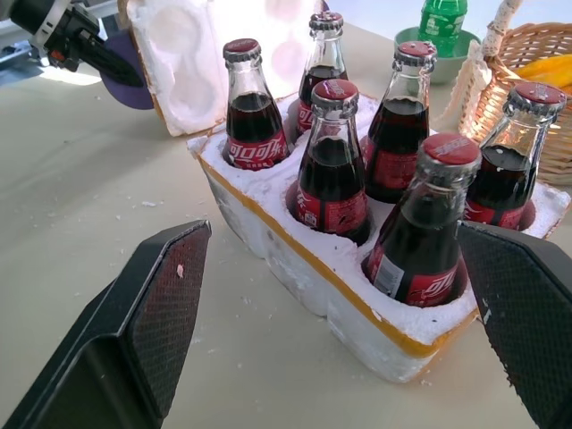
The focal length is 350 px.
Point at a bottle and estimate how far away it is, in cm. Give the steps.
Location: (412, 263)
Opposite edges: (397, 299), (474, 143)
Apparent size = √((474 − 397)² + (299 − 143)²) = 174 px
Actual size ≈ 9.3 cm
Distance = focal length × actual size ÷ apparent size = 350 × 9.3 ÷ 174 = 18.7 cm
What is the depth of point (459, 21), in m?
0.554
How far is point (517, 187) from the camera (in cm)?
20.9
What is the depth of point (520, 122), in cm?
19.5
